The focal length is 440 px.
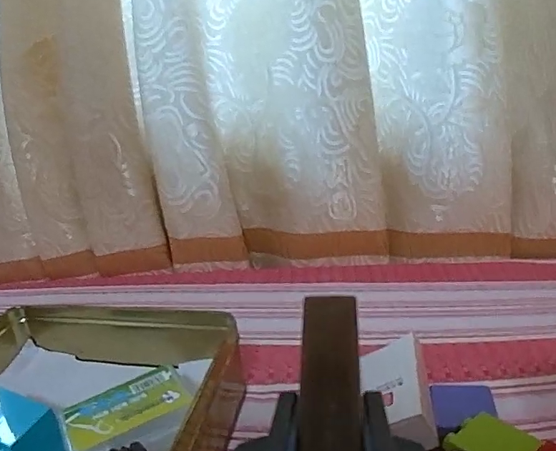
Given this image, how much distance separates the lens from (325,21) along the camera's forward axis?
39.0cm

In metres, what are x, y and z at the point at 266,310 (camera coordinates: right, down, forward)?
(-0.011, 0.076, 0.389)

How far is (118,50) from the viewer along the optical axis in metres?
0.42

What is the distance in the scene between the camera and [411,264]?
470 millimetres

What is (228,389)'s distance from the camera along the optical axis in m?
0.23

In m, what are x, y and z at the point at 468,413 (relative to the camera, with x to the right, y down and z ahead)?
(0.102, 0.100, 0.204)

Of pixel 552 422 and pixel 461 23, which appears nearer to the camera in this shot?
pixel 552 422

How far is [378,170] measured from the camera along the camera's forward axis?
0.45 metres

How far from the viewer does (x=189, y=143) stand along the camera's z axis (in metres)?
0.44

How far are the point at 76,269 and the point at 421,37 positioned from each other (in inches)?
18.69

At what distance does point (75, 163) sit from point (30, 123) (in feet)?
0.26

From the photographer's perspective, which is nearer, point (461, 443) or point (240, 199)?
point (461, 443)

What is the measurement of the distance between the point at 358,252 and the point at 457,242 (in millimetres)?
118

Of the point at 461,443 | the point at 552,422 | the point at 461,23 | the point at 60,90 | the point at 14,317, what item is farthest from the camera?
the point at 60,90

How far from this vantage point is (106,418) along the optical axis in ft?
0.66

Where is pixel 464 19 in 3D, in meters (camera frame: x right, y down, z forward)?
(0.181, -0.219, 0.384)

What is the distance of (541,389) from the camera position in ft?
0.78

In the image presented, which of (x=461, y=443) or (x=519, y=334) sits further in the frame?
(x=519, y=334)

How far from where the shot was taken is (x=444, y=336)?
318 millimetres

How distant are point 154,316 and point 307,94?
0.26m

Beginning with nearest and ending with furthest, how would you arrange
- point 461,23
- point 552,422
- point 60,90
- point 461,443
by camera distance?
point 461,443 < point 552,422 < point 461,23 < point 60,90

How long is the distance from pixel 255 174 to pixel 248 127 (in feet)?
0.17

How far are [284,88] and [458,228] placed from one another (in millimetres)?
245
